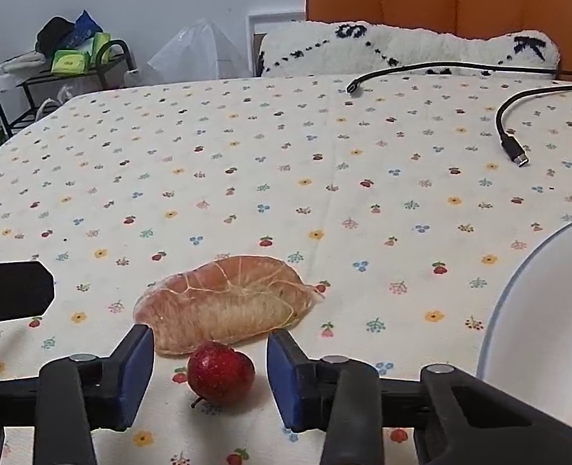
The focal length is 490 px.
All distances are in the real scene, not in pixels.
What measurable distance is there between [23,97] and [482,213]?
2091 mm

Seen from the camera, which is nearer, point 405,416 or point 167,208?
point 405,416

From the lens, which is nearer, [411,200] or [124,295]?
[124,295]

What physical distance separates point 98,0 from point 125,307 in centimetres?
182.4

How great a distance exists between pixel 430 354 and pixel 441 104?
0.24 m

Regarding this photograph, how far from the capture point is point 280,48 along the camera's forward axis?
2.462ft

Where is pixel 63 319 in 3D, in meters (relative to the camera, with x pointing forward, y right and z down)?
(0.221, -0.108, 0.044)

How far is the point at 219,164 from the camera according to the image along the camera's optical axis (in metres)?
0.33

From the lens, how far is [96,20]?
1.70m

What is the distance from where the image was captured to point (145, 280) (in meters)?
0.24

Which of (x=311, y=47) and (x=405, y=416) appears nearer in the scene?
(x=405, y=416)

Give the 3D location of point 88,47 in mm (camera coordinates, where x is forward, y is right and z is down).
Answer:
(1646, -730, -707)

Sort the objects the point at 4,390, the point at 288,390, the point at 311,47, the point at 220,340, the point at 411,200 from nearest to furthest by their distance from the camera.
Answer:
the point at 4,390 < the point at 288,390 < the point at 220,340 < the point at 411,200 < the point at 311,47

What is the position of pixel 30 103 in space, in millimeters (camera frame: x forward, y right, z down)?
(1888, -1108, -575)

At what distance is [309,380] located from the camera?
10.3cm

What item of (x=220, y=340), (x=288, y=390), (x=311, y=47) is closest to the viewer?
(x=288, y=390)

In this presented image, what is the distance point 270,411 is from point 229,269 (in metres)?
0.06

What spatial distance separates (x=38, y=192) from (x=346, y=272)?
23.9 cm

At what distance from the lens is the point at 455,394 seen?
89mm

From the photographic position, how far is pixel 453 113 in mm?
347

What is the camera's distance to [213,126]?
1.237ft

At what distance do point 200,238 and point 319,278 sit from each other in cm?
7.3

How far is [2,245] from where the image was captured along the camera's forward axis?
0.28 metres
